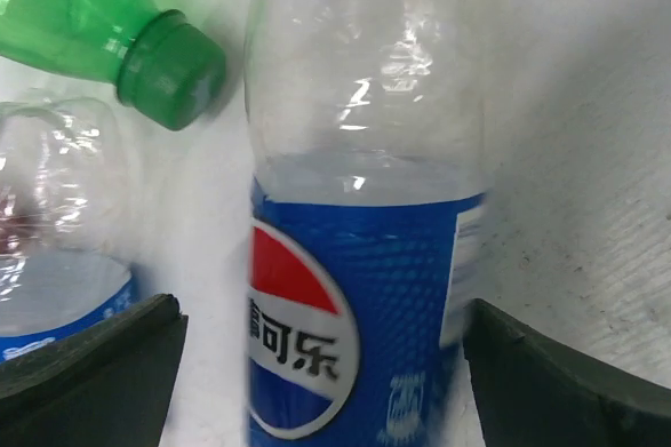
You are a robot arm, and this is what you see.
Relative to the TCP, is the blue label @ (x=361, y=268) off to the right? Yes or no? yes
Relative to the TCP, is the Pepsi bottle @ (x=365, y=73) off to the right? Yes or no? yes
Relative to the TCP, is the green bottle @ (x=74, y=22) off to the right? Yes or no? no
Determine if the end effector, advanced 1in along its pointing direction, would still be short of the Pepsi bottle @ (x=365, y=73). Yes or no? yes
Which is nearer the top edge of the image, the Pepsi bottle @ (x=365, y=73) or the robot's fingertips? the Pepsi bottle @ (x=365, y=73)
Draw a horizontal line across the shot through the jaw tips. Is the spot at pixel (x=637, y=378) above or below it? below
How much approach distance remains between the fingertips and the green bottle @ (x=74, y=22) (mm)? approximately 54mm
